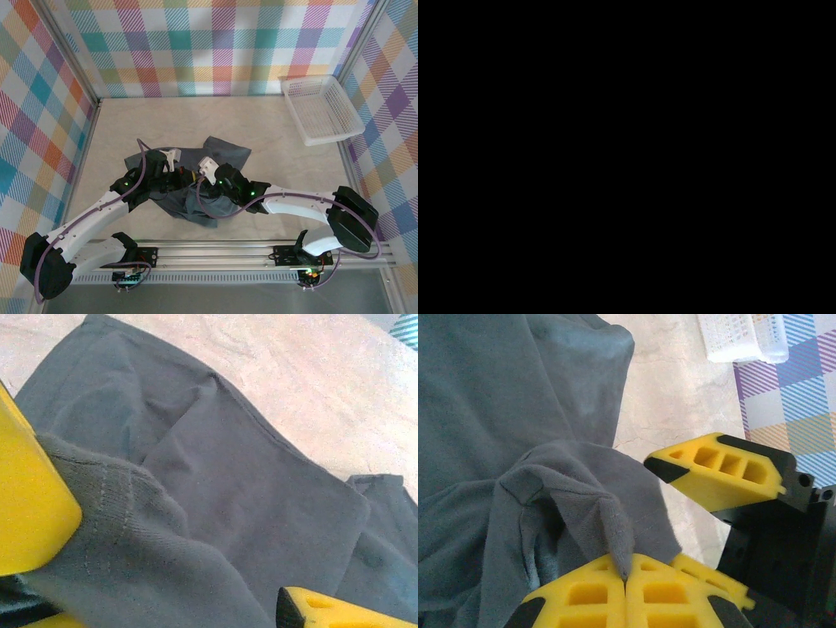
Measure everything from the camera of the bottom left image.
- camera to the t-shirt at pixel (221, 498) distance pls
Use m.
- about 0.261m
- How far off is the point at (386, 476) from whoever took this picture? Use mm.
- about 312mm
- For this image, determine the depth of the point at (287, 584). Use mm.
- about 227mm
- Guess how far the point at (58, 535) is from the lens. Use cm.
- about 6.4cm
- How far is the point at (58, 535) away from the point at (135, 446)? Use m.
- about 0.203m
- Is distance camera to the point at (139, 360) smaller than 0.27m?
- nope
